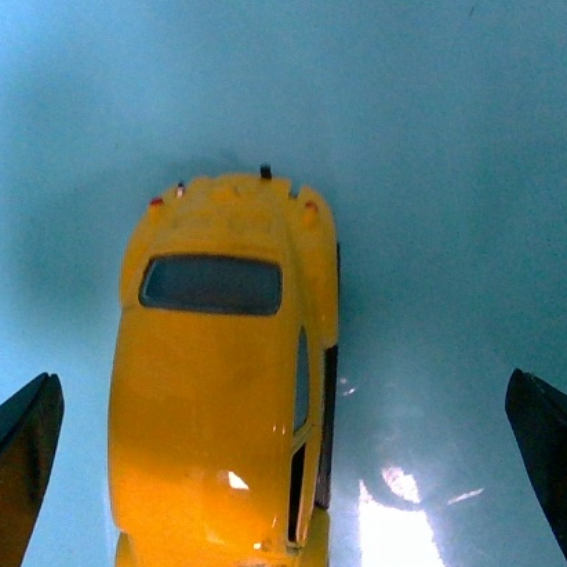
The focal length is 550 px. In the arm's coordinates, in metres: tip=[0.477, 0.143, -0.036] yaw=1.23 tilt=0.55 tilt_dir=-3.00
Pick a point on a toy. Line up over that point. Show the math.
Toy: at (224, 380)
Where the gripper would land: (274, 377)
Error right in the image ≈ -0.006 m
Error up in the image ≈ 0.002 m
Image right, in the arm's axes = (cos(yaw), sin(yaw)) = (cos(1.23), sin(1.23)) = (0.334, 0.942)
Image up, in the arm's axes = (-sin(yaw), cos(yaw)) = (-0.942, 0.334)
Move = error right × image right + error up × image up = -0.006 × (0.334, 0.942) + 0.002 × (-0.942, 0.334) = (-0.004, -0.005) m
Goal = tip + move = (0.477, 0.143) + (-0.004, -0.005) = (0.473, 0.138) m
Length of the move = √((-0.004)² + (-0.005)²) = 0.006 m
Lined up before the move (within 0.02 m)? 0.006 < 0.02, so yes
